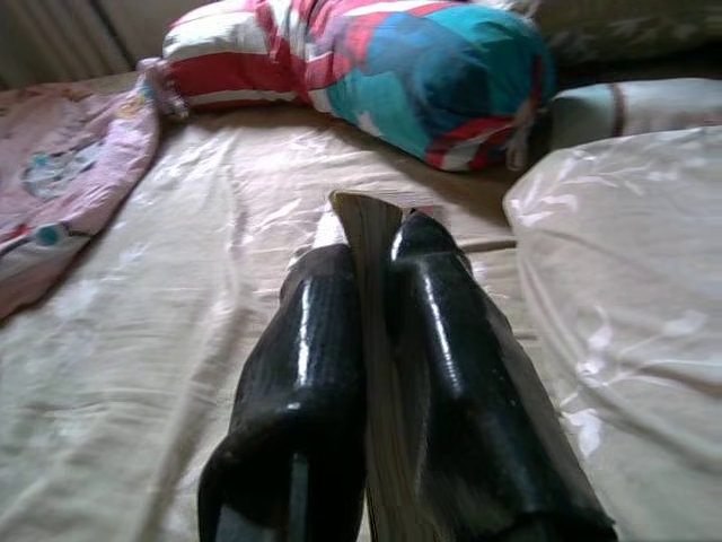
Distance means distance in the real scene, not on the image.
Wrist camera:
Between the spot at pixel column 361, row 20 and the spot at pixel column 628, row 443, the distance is 0.60 meters.
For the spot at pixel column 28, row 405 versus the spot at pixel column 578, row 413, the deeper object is the spot at pixel column 28, row 405.
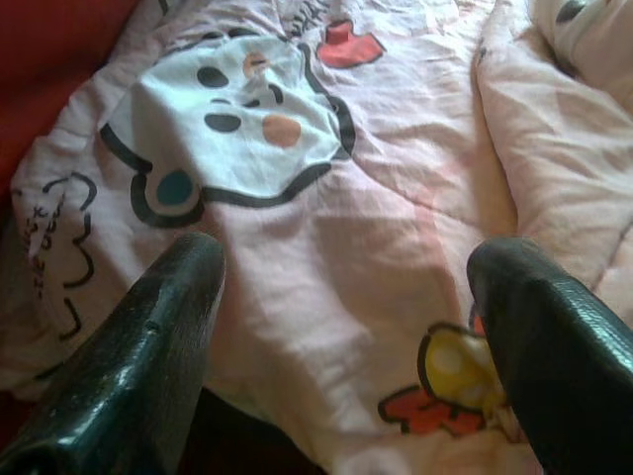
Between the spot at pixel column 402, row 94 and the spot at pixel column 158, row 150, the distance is 0.17 meters.
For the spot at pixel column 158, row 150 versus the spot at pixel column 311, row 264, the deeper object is the spot at pixel column 158, row 150.
